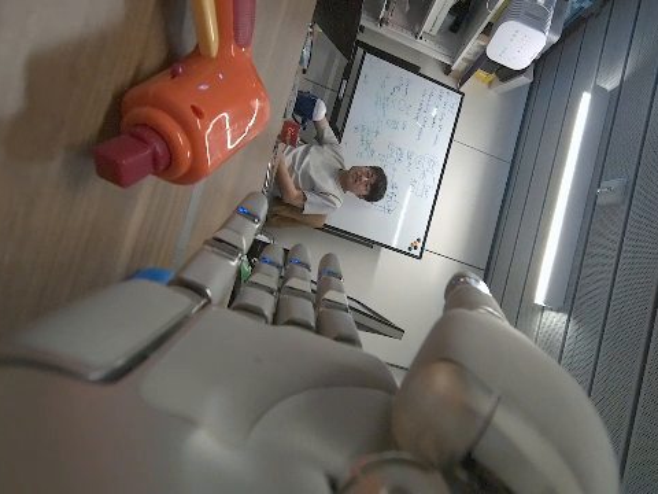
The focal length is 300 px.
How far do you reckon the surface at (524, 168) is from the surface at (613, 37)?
Approx. 0.80 m.
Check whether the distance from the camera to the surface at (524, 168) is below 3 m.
Yes.
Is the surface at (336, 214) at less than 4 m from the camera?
Yes.
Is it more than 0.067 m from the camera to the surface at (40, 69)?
Yes.
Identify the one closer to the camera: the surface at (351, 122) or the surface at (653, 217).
The surface at (653, 217).
